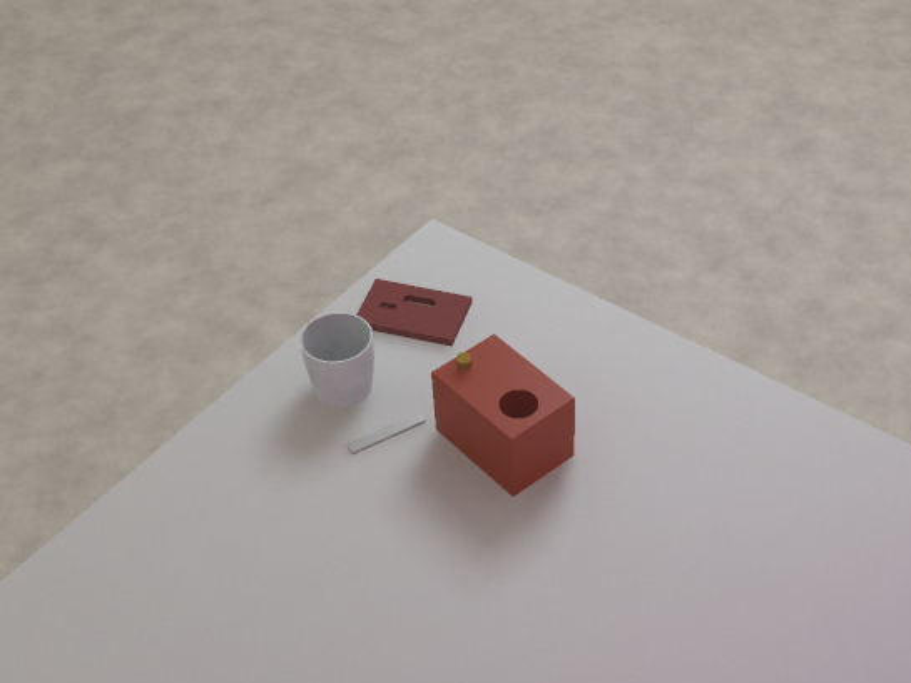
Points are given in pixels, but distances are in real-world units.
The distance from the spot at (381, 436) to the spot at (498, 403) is 122 mm.
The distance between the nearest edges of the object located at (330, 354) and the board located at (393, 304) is 48 mm.
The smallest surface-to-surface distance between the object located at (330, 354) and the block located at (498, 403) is 66 mm.
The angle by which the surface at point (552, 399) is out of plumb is 89°.
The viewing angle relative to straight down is 46°.
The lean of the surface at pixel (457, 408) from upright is 1°.
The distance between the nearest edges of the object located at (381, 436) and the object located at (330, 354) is 38 mm.
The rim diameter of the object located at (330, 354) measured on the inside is 58 mm.
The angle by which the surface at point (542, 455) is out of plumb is 0°.
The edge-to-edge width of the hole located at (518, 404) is 32 mm.
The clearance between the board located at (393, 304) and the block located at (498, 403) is 69 mm.
